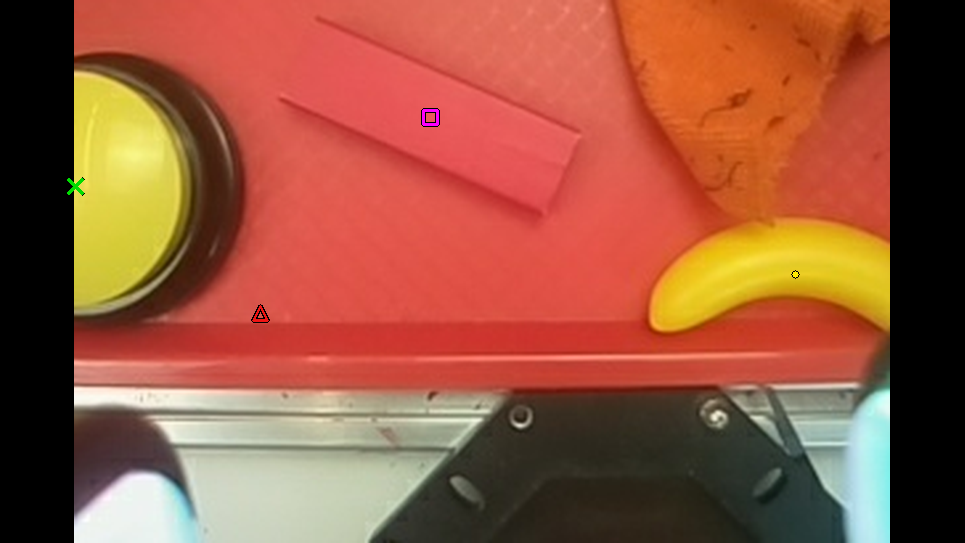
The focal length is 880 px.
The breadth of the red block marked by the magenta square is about 3 cm.
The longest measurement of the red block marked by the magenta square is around 9 cm.
